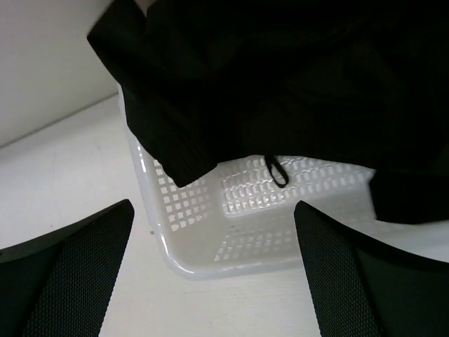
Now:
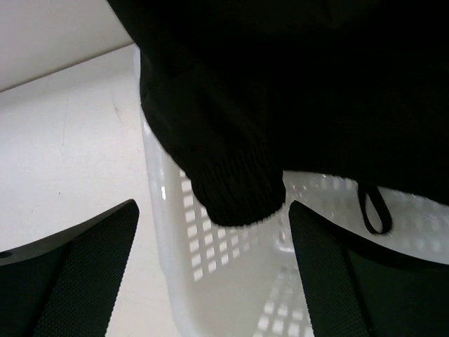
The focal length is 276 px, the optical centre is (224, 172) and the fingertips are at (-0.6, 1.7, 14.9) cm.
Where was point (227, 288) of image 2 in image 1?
[195, 238]
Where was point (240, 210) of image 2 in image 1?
[191, 170]
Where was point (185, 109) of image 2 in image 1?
[157, 118]
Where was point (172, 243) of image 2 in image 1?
[155, 206]
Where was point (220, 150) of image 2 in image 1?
[176, 137]
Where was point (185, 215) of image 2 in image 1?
[161, 189]
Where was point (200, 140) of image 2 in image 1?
[166, 133]
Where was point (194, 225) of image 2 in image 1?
[167, 196]
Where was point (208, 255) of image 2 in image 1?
[179, 216]
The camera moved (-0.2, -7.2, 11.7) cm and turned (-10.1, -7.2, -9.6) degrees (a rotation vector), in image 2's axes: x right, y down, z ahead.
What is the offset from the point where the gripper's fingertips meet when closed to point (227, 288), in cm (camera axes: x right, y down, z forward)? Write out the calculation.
Match in image 1: (195, 238)
Lens distortion: small
Without the rotation = (195, 238) rotated by (10.1, 7.2, 9.6) degrees = (224, 185)
Parallax in y = 185 - 288 = -103 px
Pixels from centre = 185 - 172 = 13 px
Depth = (focal length * move down - pixels from centre * move ahead) / parallax = (276 * (-7.2) - 13 * 11.7) / (-103) = (-1987.2 - 152.1) / (-103) = -2139.3 / (-103) = 20.8 cm
Right of the camera = (x - centre x) * depth / focal length = (227 - 224) * 20.8 / 276 = 0.2 cm
Down from the camera = (y - centre y) * depth / focal length = (288 - 172) * 20.8 / 276 = 8.7 cm
Offset = (right, down, depth) - fingertips = (0.2, 8.7, 20.8) - (-0.6, 1.7, 14.9) = (0.8, 7.0, 5.9) cm
Between the fingers? no
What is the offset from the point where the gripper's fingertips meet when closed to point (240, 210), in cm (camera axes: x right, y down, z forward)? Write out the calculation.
Match in image 1: (191, 170)
Lens distortion: small
Without the rotation = (191, 170) rotated by (10.1, 7.2, 9.6) degrees = (230, 118)
Parallax in y = 118 - 210 = -92 px
Pixels from centre = 118 - 172 = -54 px
Depth = (focal length * move down - pixels from centre * move ahead) / parallax = (276 * (-7.2) - (-54) * 11.7) / (-92) = (-1987.2 - (-631.8)) / (-92) = -1355.4 / (-92) = 14.7 cm
Right of the camera = (x - centre x) * depth / focal length = (240 - 224) * 14.7 / 276 = 0.9 cm
Down from the camera = (y - centre y) * depth / focal length = (210 - 172) * 14.7 / 276 = 2.0 cm
Offset = (right, down, depth) - fingertips = (0.9, 2.0, 14.7) - (-0.6, 1.7, 14.9) = (1.5, 0.3, -0.2) cm
Between the fingers? yes
